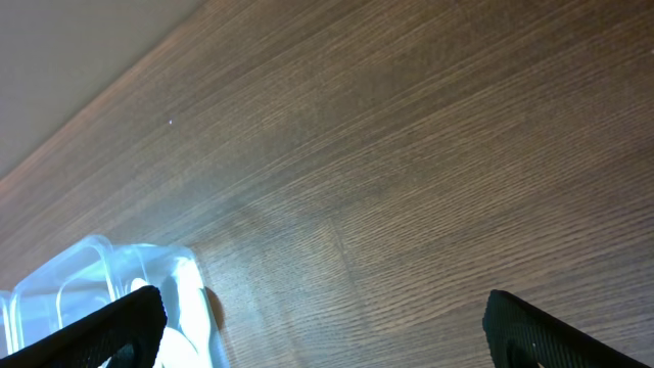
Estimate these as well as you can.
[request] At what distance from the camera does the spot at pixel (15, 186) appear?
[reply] 0.487 meters.
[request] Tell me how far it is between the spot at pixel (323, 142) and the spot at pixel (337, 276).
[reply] That's roughly 0.116 meters.
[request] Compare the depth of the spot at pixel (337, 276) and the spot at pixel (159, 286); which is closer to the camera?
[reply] Going with the spot at pixel (337, 276).
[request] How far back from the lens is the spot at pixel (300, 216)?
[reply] Roughly 0.296 meters.
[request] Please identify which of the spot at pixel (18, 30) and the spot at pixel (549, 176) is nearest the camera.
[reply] The spot at pixel (549, 176) is closer to the camera.
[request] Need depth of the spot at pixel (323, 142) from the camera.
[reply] I'd say 0.296 meters.
